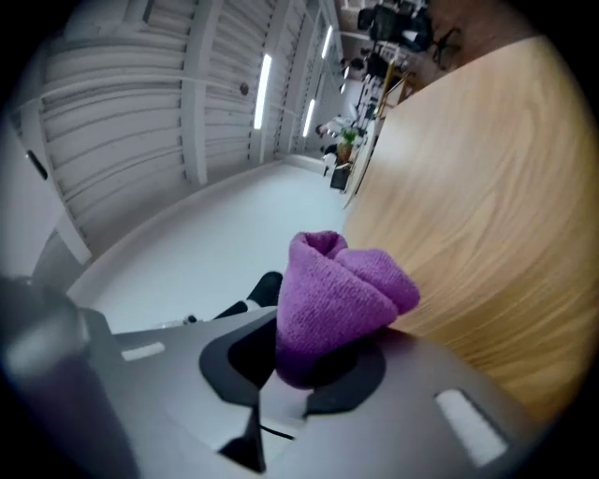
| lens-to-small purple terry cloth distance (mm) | 73 |
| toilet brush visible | NO |
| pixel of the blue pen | not in frame |
